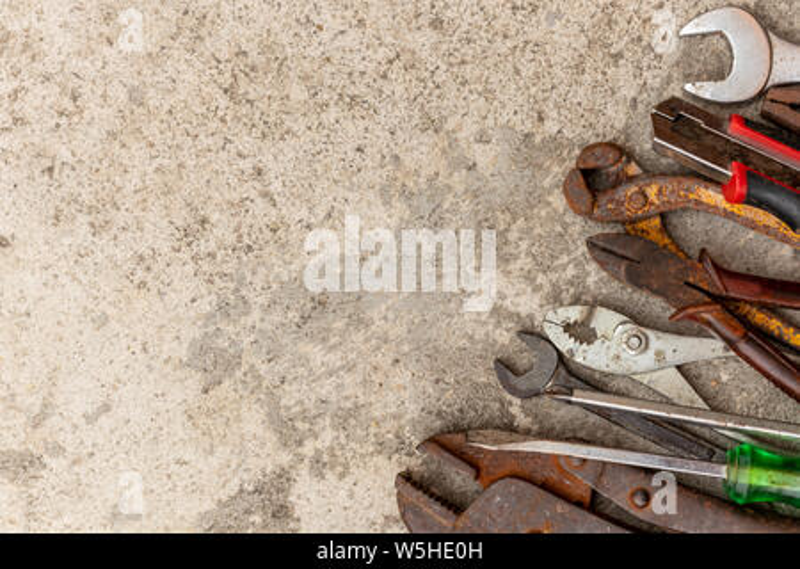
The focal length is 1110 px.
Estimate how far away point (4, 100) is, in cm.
54.5
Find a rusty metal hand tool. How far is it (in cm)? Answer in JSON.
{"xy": [496, 511], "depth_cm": 53.5}
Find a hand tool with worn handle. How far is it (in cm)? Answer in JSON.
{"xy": [619, 418], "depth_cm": 53.5}
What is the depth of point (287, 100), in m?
0.543
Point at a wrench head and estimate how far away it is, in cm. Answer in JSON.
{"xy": [742, 56], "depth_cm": 52.3}
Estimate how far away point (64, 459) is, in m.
0.564
